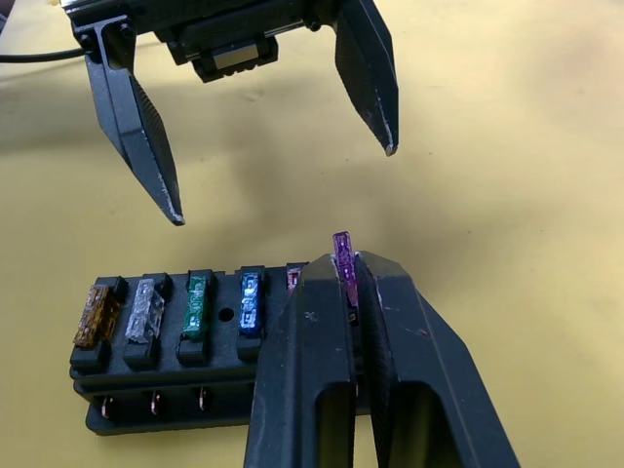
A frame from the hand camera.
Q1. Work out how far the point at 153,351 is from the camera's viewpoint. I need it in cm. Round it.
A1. 11 cm

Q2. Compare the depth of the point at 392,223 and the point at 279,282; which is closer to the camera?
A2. the point at 279,282

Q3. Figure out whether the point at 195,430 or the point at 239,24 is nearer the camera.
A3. the point at 195,430

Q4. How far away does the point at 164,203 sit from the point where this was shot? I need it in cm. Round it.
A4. 13 cm

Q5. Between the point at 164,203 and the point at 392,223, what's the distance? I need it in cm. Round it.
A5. 10 cm

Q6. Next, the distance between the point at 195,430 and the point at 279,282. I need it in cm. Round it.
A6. 6 cm

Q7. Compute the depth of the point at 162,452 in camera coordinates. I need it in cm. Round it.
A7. 12 cm

